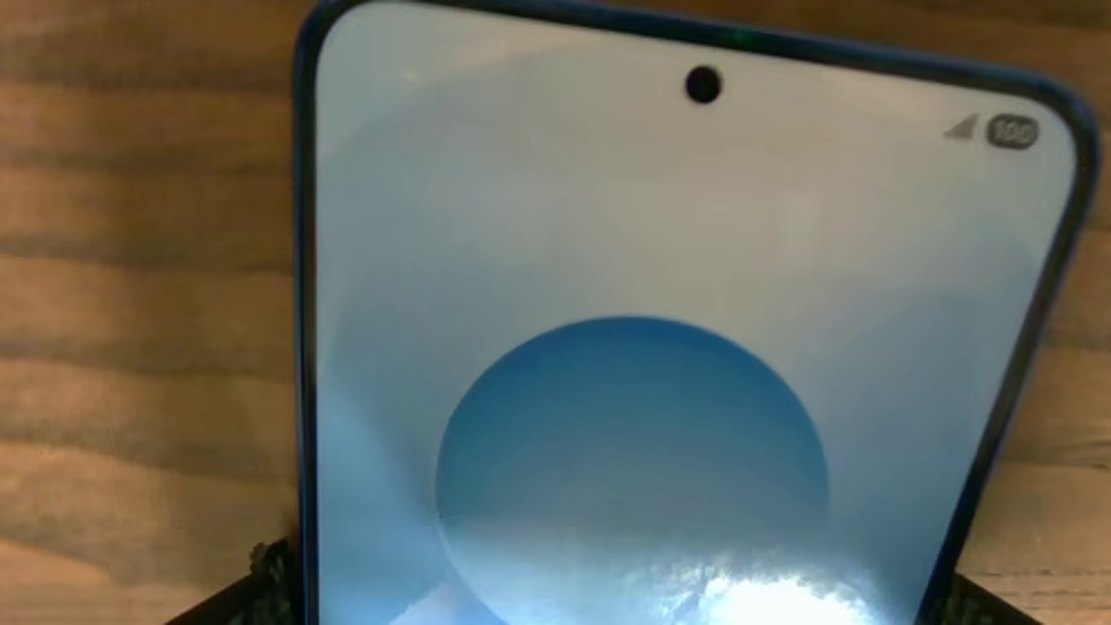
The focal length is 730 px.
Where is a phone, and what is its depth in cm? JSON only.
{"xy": [686, 237], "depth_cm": 7.2}
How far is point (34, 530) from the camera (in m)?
0.10
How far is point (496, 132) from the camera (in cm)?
6.9
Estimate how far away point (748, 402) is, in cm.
7.8
